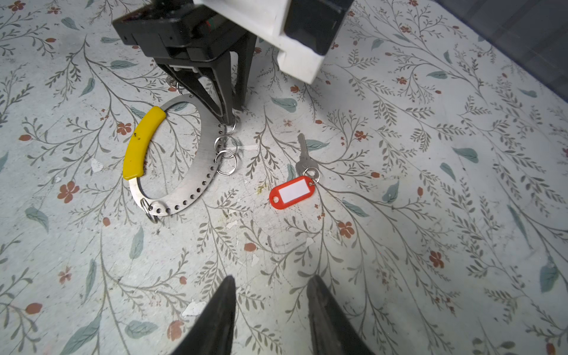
1. If the robot picked up the tag seen at x=290, y=193, would it need to carry it left or right to reach the curved yellow plastic segment seen at x=133, y=168?
Left
2. Does the tag seen at x=290, y=193 measure under 10 mm across? (Y/N)
N
